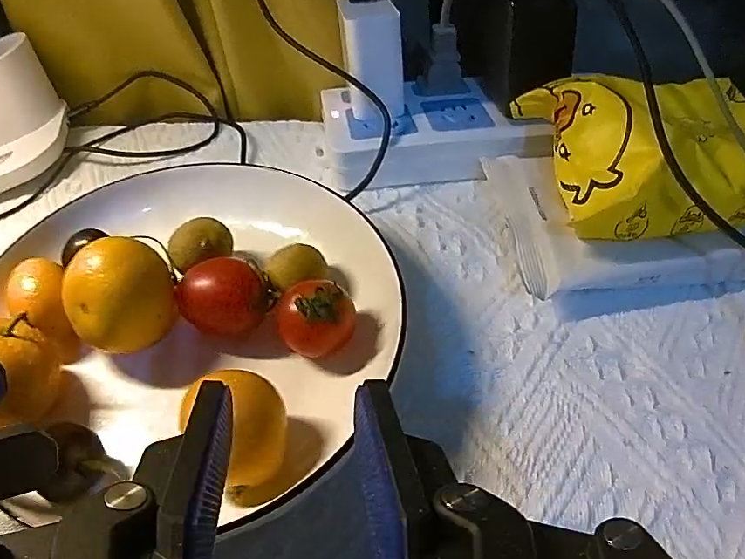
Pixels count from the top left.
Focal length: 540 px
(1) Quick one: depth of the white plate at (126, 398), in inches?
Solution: 7.4 in.
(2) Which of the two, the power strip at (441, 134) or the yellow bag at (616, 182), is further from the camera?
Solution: The power strip.
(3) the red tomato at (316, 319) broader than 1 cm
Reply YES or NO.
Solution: YES.
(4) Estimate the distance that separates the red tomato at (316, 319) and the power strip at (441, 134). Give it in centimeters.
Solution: 13.2 cm.
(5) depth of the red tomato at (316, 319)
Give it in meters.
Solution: 0.176 m.
